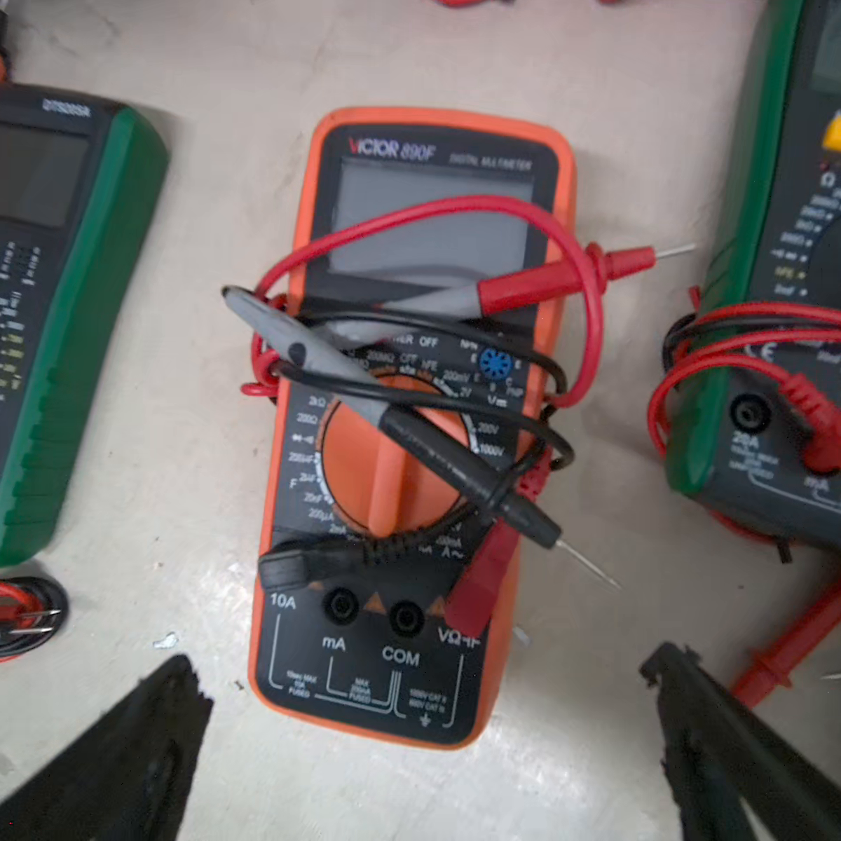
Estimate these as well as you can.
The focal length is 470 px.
If every pixel's x is replaced by image width minus x, does the orange multimeter at column 361, row 664 then sit to the right or left of the green multimeter at column 44, row 170? left
Copying the photo's arrangement of the orange multimeter at column 361, row 664 and the green multimeter at column 44, row 170 onto a shelf, which side would the green multimeter at column 44, row 170 occupy, right or left? left
